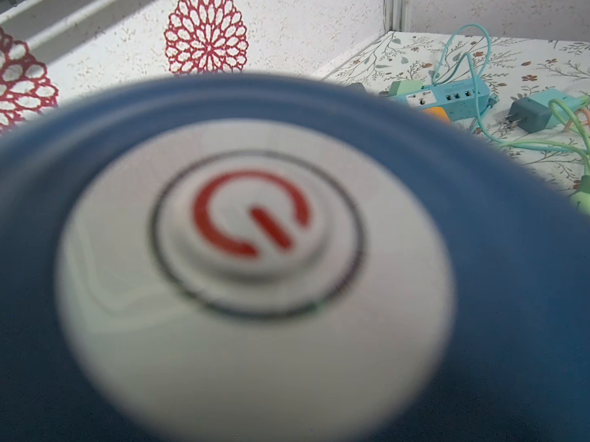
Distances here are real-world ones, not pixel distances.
Input: Next, the distance between the spot at x=143, y=27 and the spot at x=232, y=33. Reply in plain English.
Output: Around 15.9 cm, point to point.
Input: How far from the camera would you say the spot at x=279, y=17 is? Reply in plain English.
Output: Roughly 53.0 cm.
Input: Can you see whether the spot at x=173, y=394 or the spot at x=113, y=43 is farther from the camera? Reply in plain English.
Output: The farther one is the spot at x=113, y=43.
Input: Please verify whether the lens is less than 33 cm from the spot at x=232, y=33.
Output: no
Input: camera to the spot at x=107, y=57 distance pls
Reply in plain English.
Output: Around 37.4 cm.
Input: How distant is the spot at x=173, y=394 from the spot at x=107, y=57? Reply in plain English.
Output: It comes to 48.2 cm.
Input: How far off is the spot at x=218, y=55 from whoever took this picture? Reply in plain English.
Output: It's about 48.5 cm away.
